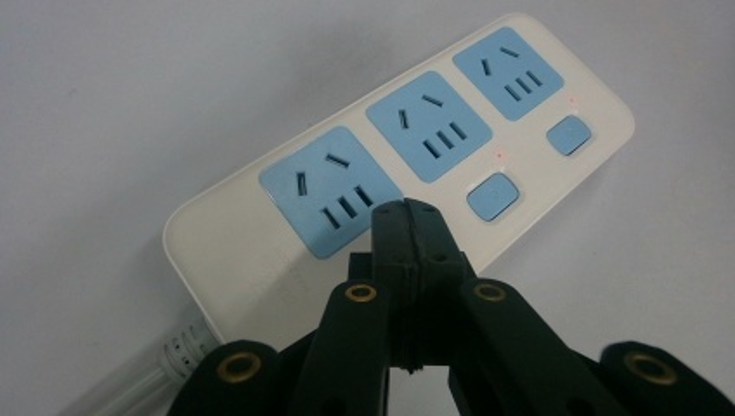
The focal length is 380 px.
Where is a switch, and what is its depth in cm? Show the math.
Pixel: (493, 196)
Endpoints: (480, 185), (505, 209)
Size in the image = √((505 - 480)² + (209 - 185)²) = 35 px
Real size ≈ 1.1 cm
Depth = focal length · real size / size in the image = 380 · 1.1 / 35 = 11.9 cm
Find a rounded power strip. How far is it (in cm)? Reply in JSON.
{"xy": [408, 156], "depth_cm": 12.5}
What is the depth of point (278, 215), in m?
0.113
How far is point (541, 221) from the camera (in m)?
0.157
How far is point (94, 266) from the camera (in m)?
0.129
